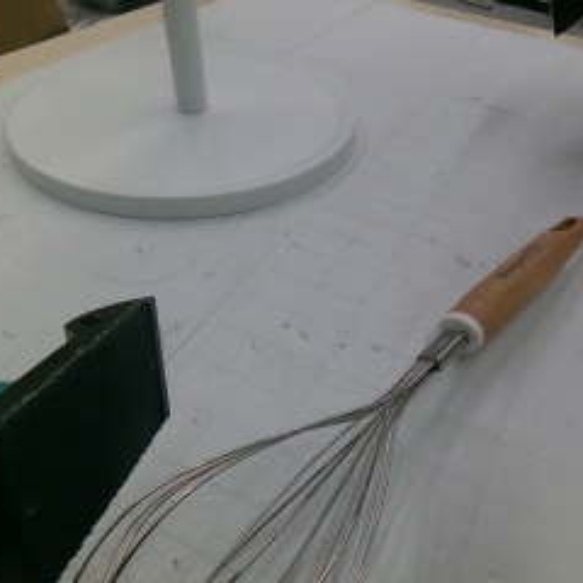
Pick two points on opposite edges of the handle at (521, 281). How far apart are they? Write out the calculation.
Actual size: about 1.9 cm
Opposite edges: (503, 263), (534, 294)
Apparent size = sqrt((534 - 503)^2 + (294 - 263)^2) = 44 px
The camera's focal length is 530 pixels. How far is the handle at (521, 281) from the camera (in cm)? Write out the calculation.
Distance = focal length * actual size / apparent size = 530 * 1.9 / 44 = 22.9 cm
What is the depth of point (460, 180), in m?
0.321
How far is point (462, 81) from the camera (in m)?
0.435
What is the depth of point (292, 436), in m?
0.184
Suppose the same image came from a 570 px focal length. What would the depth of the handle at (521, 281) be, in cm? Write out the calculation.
Distance = focal length * actual size / apparent size = 570 * 1.9 / 44 = 24.6 cm
